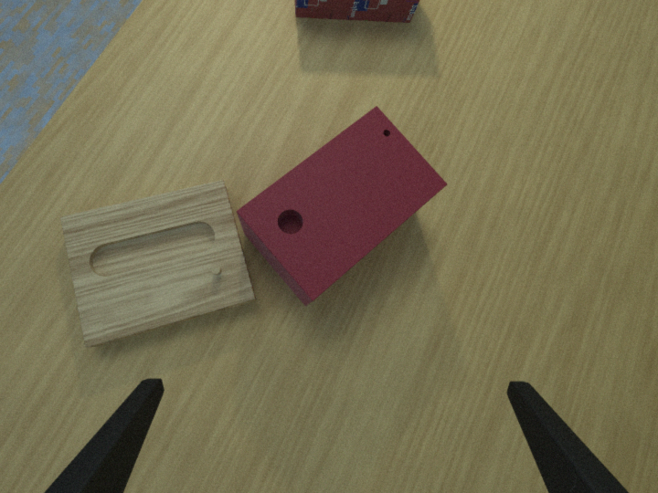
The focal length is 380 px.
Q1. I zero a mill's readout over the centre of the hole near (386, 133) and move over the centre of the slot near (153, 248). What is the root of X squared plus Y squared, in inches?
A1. 8.5

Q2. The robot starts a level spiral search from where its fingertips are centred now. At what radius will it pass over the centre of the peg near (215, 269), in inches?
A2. 3.7

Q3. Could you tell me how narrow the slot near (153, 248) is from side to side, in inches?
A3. 1.1

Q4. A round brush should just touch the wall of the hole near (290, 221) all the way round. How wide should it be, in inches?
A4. 0.8

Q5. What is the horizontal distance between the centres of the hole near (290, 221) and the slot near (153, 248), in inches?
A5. 4.6

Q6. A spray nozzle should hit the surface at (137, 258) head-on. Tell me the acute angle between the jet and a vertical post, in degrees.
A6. 0

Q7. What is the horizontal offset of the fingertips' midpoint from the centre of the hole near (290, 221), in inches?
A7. 3.8

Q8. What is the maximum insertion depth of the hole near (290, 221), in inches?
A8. 0.6

